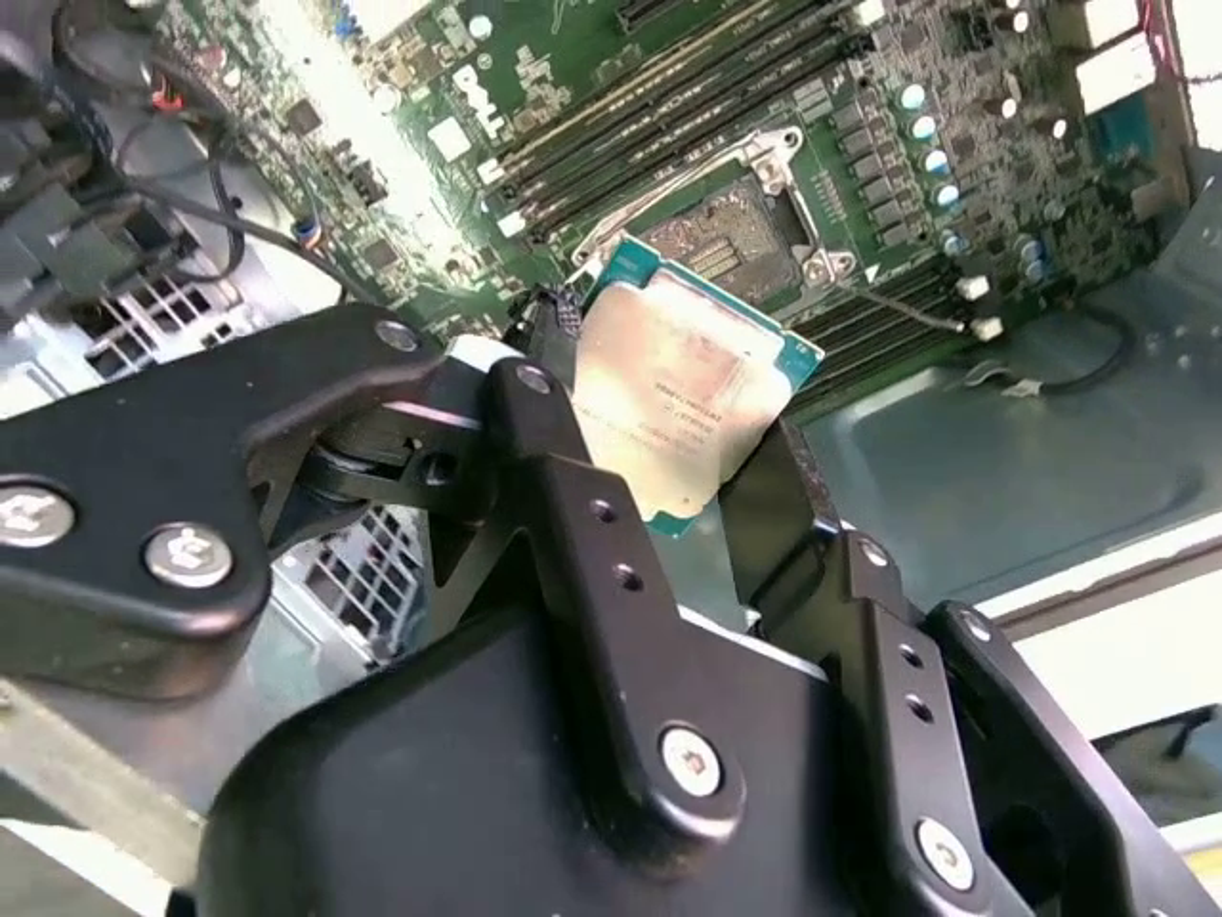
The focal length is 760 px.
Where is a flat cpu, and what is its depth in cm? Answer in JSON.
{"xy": [678, 392], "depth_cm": 14.9}
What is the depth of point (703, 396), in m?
0.150
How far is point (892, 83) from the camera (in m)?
0.282
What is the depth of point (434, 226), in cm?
31.5
